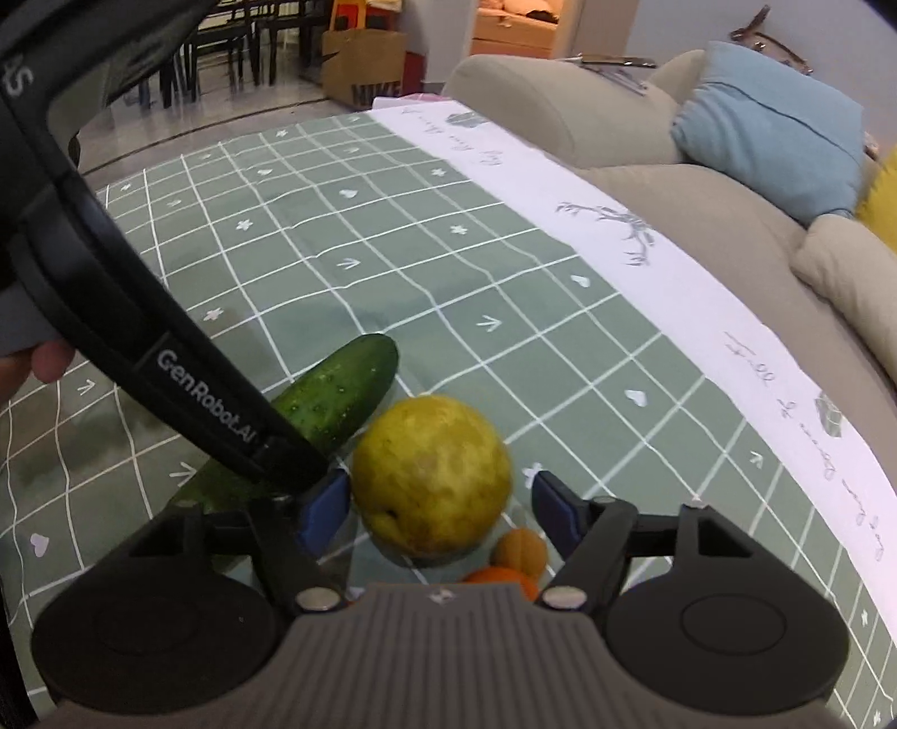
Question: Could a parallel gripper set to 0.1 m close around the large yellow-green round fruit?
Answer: yes

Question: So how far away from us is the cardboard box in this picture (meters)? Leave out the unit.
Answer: 1.369

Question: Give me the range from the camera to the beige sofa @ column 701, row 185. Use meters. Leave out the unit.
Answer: 0.537

